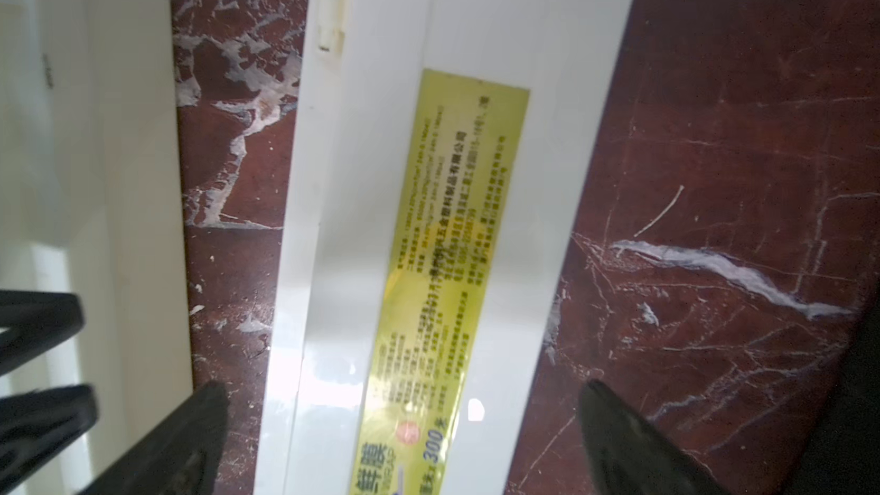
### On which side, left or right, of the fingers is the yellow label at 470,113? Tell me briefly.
Aligning the TCP with the yellow label at 470,113 requires a shift to the right.

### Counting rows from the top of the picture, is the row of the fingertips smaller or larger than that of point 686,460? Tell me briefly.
The row number is smaller for the fingertips.

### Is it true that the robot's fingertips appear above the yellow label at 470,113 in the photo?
No.

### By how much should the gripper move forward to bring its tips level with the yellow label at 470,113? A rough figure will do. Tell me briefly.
The approach depth from the fingertips to the yellow label at 470,113 is about 4 centimetres.

